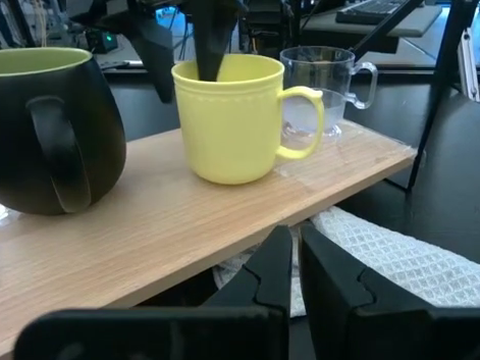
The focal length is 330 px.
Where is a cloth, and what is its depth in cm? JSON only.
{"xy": [415, 265], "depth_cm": 23.5}
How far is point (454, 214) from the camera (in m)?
0.315
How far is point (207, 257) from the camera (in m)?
0.218
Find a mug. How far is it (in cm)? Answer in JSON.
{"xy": [30, 131], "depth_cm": 19.6}
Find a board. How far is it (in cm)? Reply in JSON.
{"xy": [180, 236], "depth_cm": 23.4}
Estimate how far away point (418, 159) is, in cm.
35.8
